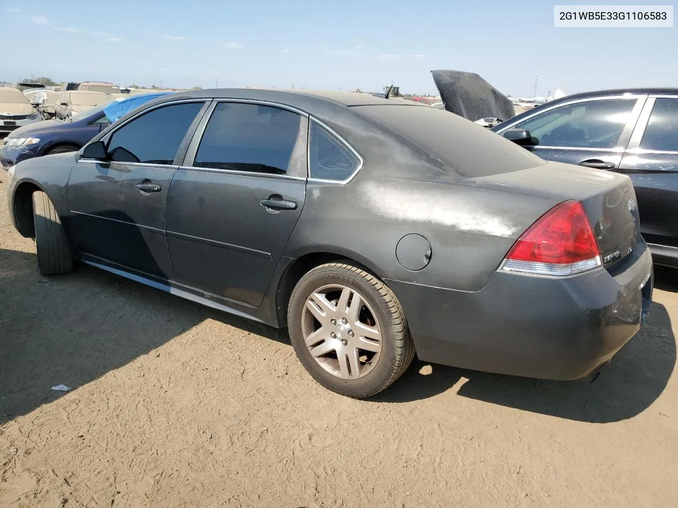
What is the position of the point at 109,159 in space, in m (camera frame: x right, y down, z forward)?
(-1.67, -0.69, 3.88)

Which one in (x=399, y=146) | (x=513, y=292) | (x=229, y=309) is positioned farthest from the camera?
(x=229, y=309)

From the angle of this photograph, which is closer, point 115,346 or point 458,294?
point 458,294

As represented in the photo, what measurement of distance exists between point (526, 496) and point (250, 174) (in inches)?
85.0

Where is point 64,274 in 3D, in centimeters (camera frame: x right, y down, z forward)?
(-233, 17, 452)

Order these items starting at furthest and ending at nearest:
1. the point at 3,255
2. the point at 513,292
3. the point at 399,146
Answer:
the point at 3,255 > the point at 399,146 > the point at 513,292

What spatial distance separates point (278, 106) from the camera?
3.15 meters

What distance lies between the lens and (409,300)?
2.52 m

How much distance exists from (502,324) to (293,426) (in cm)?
114

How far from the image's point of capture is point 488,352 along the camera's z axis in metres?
2.44

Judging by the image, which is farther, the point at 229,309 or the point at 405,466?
the point at 229,309

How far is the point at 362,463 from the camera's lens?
2414mm

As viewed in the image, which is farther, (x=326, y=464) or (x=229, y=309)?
(x=229, y=309)

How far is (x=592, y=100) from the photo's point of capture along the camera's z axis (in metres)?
4.71

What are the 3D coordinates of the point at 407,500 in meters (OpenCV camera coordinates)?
(0.28, 1.02, 2.21)

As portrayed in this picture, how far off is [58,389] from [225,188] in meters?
1.43

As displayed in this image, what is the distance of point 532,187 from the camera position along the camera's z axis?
2496mm

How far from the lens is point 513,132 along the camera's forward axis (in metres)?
4.53

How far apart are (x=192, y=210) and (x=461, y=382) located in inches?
75.9

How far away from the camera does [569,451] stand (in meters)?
2.52

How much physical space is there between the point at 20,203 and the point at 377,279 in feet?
12.3

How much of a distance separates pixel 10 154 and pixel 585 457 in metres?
8.89

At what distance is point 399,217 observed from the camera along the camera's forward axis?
2.52m
